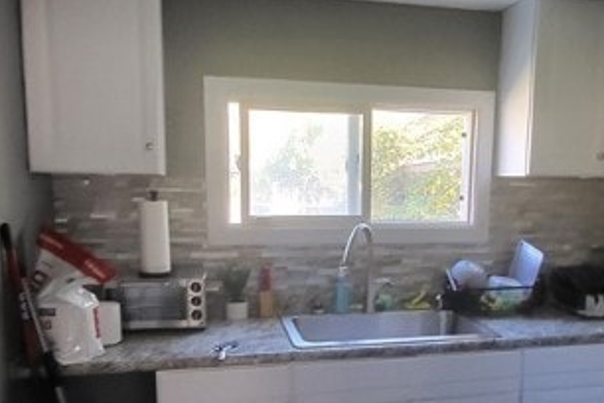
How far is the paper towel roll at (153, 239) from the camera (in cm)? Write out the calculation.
Edge pixels: (153, 191), (154, 276)
True span ≈ 33.9 cm
Apparent span = sqrt((154 - 153)^2 + (276 - 191)^2) = 85 px
Focal length ≈ 610 px
Depth = focal length * true span / apparent span = 610 * 33.9 / 85 = 243.3 cm
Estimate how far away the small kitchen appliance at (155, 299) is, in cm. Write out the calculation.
Edge pixels: (105, 296), (206, 293)
True span ≈ 39.2 cm
Apparent span = sqrt((206 - 105)^2 + (296 - 293)^2) = 101 px
Depth = focal length * true span / apparent span = 610 * 39.2 / 101 = 236.8 cm
